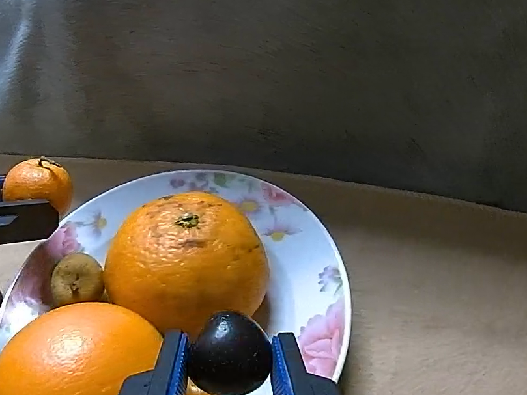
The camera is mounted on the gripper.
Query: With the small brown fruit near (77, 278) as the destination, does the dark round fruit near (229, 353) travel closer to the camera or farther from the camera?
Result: Farther
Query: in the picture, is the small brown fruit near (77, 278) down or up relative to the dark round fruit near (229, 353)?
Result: Up
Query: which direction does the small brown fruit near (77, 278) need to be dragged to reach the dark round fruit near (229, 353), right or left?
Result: Right
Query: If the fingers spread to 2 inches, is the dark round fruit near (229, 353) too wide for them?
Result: Nope
